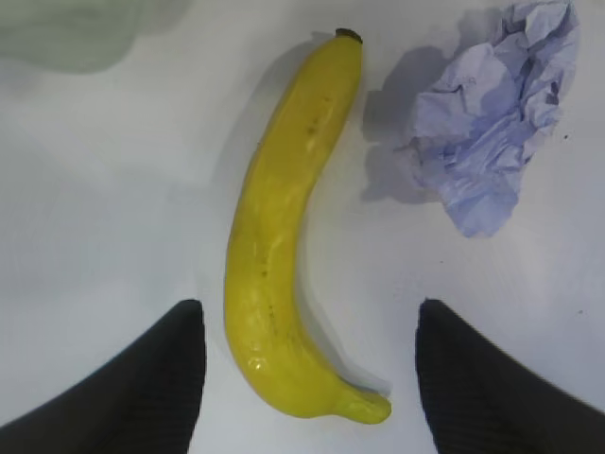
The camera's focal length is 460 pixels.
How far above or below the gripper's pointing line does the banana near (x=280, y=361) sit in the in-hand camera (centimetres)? 6.9 cm down in the wrist view.
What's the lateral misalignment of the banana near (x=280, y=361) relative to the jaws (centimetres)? 1.3 cm left to line up with the banana near (x=280, y=361).
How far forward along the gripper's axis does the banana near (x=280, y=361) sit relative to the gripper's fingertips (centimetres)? Still 7.4 cm.
